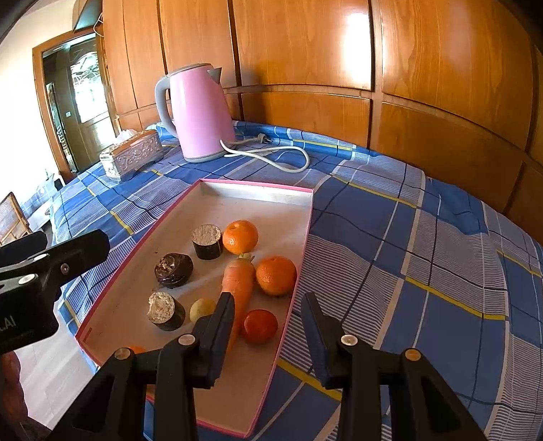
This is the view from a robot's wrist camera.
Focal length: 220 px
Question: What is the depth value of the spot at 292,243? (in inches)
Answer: About 10.4in.

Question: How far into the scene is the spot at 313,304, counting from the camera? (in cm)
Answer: About 10.0cm.

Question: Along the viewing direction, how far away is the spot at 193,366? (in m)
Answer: About 0.061m.

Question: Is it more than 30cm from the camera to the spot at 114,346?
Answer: No.

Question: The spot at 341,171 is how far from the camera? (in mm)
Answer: About 407mm.

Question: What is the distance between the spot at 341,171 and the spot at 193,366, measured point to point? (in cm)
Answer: About 41.0cm.

